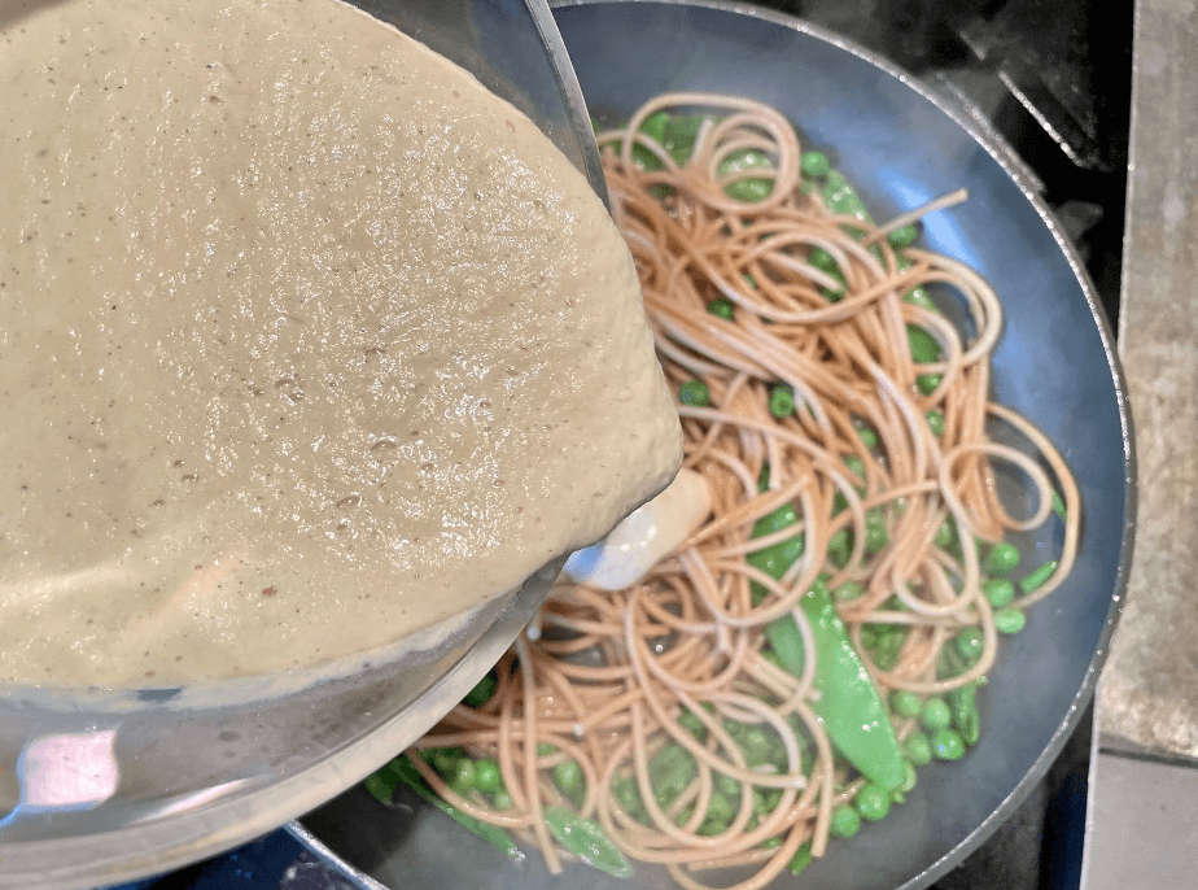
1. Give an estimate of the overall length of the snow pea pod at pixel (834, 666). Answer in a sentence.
The real-world length of the snow pea pod at pixel (834, 666) comes to approximately 78 millimetres.
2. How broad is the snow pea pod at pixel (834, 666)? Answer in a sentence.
The snow pea pod at pixel (834, 666) is approximately 17 millimetres in width.
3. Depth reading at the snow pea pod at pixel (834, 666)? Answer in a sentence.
The camera sees the snow pea pod at pixel (834, 666) at a depth of 289 millimetres.
